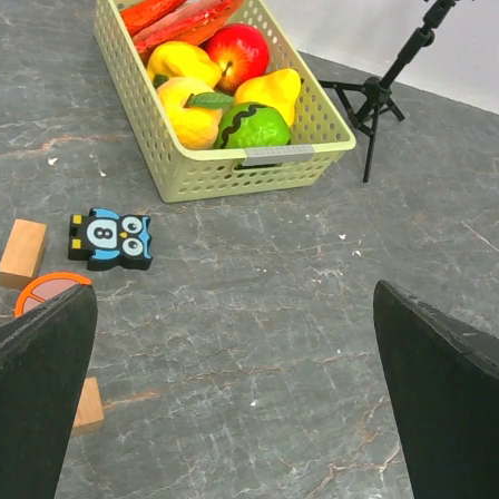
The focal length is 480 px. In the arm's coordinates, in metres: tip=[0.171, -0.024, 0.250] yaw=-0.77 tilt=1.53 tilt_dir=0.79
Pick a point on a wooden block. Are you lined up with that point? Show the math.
Wooden block: pixel (26, 242)
Going straight down, the gripper lands at: (113, 461)
Error right in the image: about -0.093 m
Error up in the image: about 0.146 m
Image right, in the arm's axes = (cos(yaw), sin(yaw)) = (cos(-0.77), sin(-0.77)) = (0.718, -0.696)
Image up, in the arm's axes = (-sin(yaw), cos(yaw)) = (0.696, 0.718)
Move = error right * image right + error up * image up = -0.093 * (0.718, -0.696) + 0.146 * (0.696, 0.718) = (0.035, 0.170) m
Goal = tip + move = (0.171, -0.024) + (0.035, 0.170) = (0.206, 0.146) m
Length of the move = sqrt(0.035^2 + 0.170^2) = 0.174 m
Lined up (within 0.02 m)? 0.174 >= 0.02, so no
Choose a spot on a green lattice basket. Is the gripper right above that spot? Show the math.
Green lattice basket: pixel (197, 175)
Going straight down, the gripper lands at: (113, 461)
Error right in the image: about 0.035 m
Error up in the image: about 0.238 m
Image right, in the arm's axes = (cos(yaw), sin(yaw)) = (cos(-0.77), sin(-0.77)) = (0.718, -0.696)
Image up, in the arm's axes = (-sin(yaw), cos(yaw)) = (0.696, 0.718)
Move = error right * image right + error up * image up = 0.035 * (0.718, -0.696) + 0.238 * (0.696, 0.718) = (0.191, 0.147) m
Goal = tip + move = (0.171, -0.024) + (0.191, 0.147) = (0.362, 0.123) m
Length of the move = sqrt(0.191^2 + 0.147^2) = 0.241 m
Lined up (within 0.02 m)? 0.241 >= 0.02, so no
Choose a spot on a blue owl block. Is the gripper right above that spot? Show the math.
Blue owl block: pixel (108, 237)
Going straight down, the gripper lands at: (113, 461)
Error right in the image: about -0.032 m
Error up in the image: about 0.170 m
Image right, in the arm's axes = (cos(yaw), sin(yaw)) = (cos(-0.77), sin(-0.77)) = (0.718, -0.696)
Image up, in the arm's axes = (-sin(yaw), cos(yaw)) = (0.696, 0.718)
Move = error right * image right + error up * image up = -0.032 * (0.718, -0.696) + 0.170 * (0.696, 0.718) = (0.095, 0.144) m
Goal = tip + move = (0.171, -0.024) + (0.095, 0.144) = (0.266, 0.120) m
Length of the move = sqrt(0.095^2 + 0.144^2) = 0.173 m
Lined up (within 0.02 m)? 0.173 >= 0.02, so no
